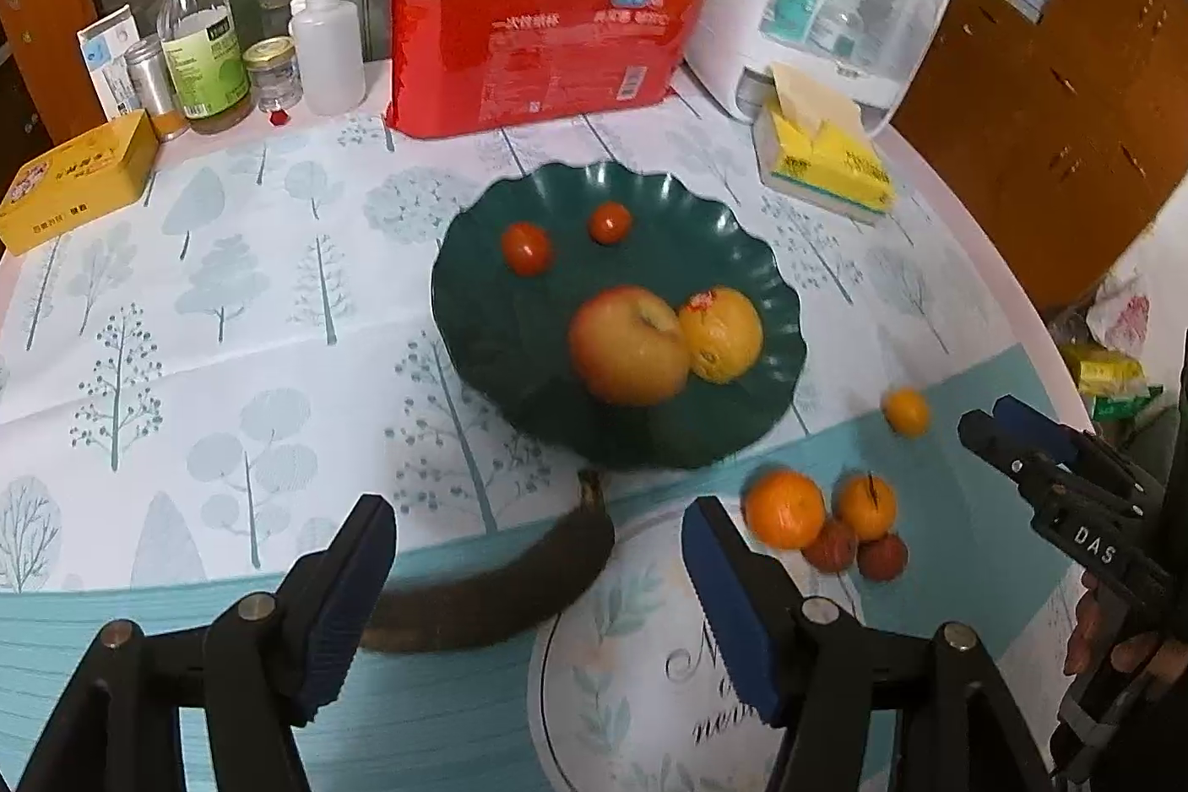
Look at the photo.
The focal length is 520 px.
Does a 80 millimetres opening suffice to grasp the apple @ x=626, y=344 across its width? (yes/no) yes
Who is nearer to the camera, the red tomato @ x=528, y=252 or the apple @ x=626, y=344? apple
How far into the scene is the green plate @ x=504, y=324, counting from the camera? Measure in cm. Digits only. 31.0
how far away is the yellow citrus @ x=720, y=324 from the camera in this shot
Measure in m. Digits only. 0.276
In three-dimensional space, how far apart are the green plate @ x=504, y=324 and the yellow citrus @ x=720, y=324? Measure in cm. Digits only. 12.6
